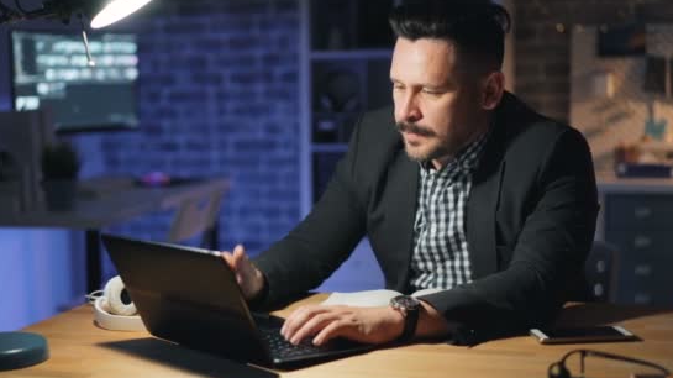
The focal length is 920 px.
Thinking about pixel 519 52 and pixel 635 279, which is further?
pixel 519 52

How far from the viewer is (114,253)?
4.90 ft

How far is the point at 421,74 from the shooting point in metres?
1.81

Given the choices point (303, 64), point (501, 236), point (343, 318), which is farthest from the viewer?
point (303, 64)

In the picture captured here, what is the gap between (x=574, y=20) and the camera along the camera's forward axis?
16.1 ft

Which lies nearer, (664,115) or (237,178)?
(664,115)

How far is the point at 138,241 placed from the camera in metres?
1.41

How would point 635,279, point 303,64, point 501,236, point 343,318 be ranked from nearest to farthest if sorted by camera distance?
point 343,318 → point 501,236 → point 635,279 → point 303,64

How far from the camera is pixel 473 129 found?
6.38ft

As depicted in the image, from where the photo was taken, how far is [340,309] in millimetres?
1457

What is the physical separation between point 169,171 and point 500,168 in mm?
4112

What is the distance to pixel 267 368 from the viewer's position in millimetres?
1365

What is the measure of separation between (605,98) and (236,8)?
7.35 feet

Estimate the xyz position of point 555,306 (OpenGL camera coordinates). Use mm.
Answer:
(398, -215, -1672)

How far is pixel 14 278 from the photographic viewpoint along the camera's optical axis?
4.29 m

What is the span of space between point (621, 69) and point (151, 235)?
3.01m

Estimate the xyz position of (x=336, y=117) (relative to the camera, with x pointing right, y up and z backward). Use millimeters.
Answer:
(0, 393, -5069)

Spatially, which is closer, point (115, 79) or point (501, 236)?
point (501, 236)

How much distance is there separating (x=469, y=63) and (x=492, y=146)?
0.61 feet

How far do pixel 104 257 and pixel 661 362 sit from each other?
4.79 metres

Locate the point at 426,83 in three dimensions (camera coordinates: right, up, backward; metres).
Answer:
(0.18, 0.21, -1.82)

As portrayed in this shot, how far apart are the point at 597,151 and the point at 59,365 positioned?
3.92m

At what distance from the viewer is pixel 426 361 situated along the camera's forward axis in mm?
1395
